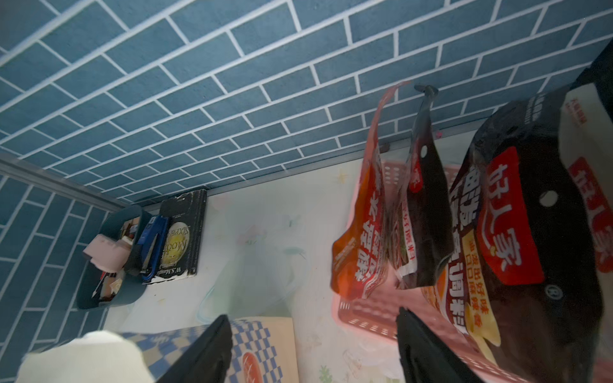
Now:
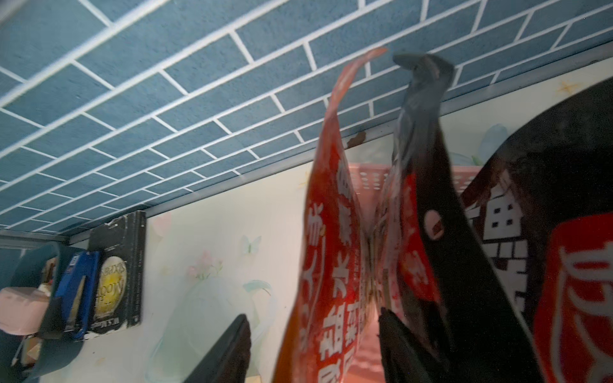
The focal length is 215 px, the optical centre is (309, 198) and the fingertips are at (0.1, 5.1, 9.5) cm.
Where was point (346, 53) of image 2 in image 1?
[382, 84]
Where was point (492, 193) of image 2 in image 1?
[470, 170]
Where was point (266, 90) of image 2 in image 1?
[323, 104]
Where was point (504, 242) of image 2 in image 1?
[471, 192]
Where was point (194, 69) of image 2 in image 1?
[281, 86]
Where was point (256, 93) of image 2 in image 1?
[315, 106]
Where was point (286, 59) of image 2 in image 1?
[341, 85]
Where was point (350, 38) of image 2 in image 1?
[386, 74]
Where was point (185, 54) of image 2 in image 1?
[279, 76]
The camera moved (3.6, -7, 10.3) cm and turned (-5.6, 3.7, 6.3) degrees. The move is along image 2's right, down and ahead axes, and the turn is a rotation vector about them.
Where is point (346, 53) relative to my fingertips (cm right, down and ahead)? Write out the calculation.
Match in image 1: (382, 84)
Lens distortion: small, but non-square pixels can throw off triangulation
Depth ~ 24.9 cm
Right of the camera ~ 4.3 cm
Down from the camera ~ -15.7 cm
From the fingertips = (right, down, depth) - fingertips = (4.3, -15.7, 24.9) - (0.1, 5.1, 9.5) = (4.2, -20.8, 15.4) cm
Would the fingertips close on that exact spot? no
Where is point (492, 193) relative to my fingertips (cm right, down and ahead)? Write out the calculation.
Match in image 1: (470, 170)
Lens distortion: small
Corrected for the turn = (470, 170) rotated by (5.6, -3.7, -6.3) degrees = (447, 134)
Shift in y = 134 - 193 = -59 px
Pixels from centre = 134 - 198 = -64 px
Depth = (focal length * move down - pixels from centre * move ahead) / shift = (215 * (-7) - (-64) * 10.3) / (-59) = (-1505 - (-659.2)) / (-59) = -845.8 / (-59) = 14.3 cm
Right of the camera = (x - centre x) * depth / focal length = (492 - 309) * 14.3 / 215 = 12.2 cm
Down from the camera = (y - centre y) * depth / focal length = (193 - 198) * 14.3 / 215 = -0.3 cm
From the fingertips = (right, down, depth) - fingertips = (12.2, -0.3, 14.3) - (0.1, 5.1, 9.5) = (12.1, -5.4, 4.8) cm
Would the fingertips close on that exact spot? no
